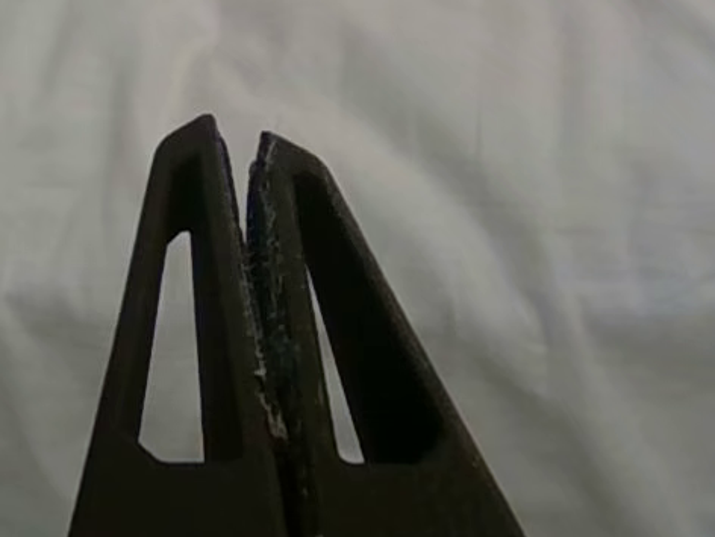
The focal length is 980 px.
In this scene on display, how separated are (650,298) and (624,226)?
0.78 inches

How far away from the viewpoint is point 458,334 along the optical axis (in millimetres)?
273

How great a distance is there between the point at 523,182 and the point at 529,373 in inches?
2.03

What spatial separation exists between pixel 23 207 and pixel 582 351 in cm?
15.5

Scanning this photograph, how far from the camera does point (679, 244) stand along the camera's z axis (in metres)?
0.281

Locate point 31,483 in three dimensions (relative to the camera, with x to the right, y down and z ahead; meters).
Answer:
(-0.099, 0.065, 0.288)

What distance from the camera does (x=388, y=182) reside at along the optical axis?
27.7 centimetres

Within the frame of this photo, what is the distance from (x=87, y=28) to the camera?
0.286 m

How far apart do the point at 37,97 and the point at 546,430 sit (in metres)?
0.169

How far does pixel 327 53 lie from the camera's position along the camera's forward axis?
29.4 cm

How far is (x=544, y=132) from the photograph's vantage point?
28.9 centimetres

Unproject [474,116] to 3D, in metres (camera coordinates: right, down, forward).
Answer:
(0.032, -0.043, 0.288)

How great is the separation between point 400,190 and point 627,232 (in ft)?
0.199

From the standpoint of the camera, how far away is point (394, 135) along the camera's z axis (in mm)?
283

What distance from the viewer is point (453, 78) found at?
29.3cm

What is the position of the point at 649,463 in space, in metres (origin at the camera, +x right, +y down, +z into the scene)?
(0.076, 0.052, 0.289)

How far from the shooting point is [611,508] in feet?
0.968
